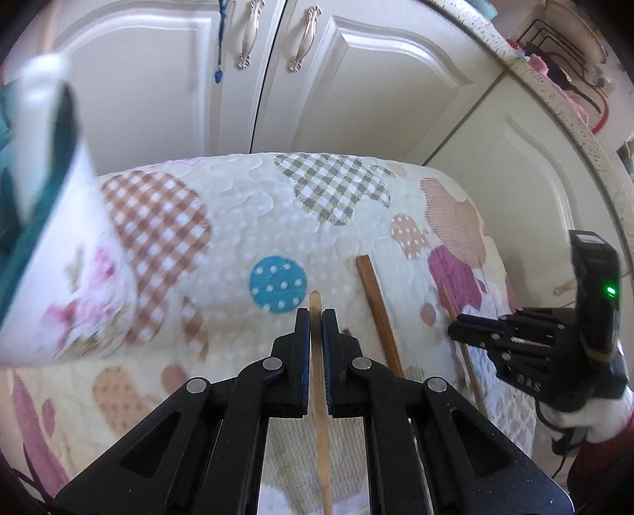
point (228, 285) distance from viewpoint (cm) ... 16
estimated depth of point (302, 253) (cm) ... 18
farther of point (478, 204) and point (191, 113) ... point (478, 204)
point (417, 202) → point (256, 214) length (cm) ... 18
